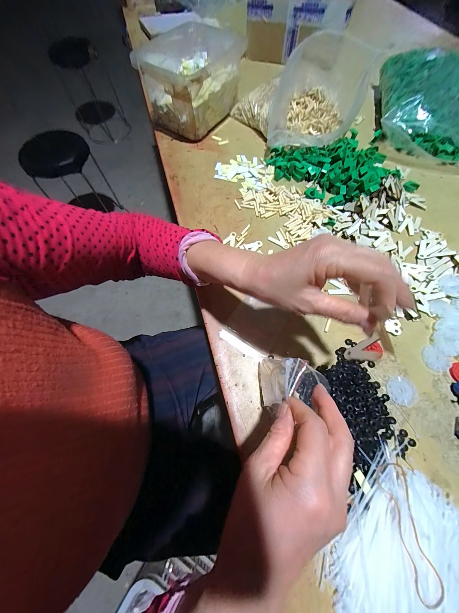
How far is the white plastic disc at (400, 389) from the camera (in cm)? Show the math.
Opposite edges: (401, 376), (401, 406)
Physical size ≈ 4.4 cm
Size in the image = 406 − 376 = 30 px
Focal length ≈ 200 px
Depth = focal length × physical size ÷ size in the image = 200 × 4.4 ÷ 30 = 29.3 cm
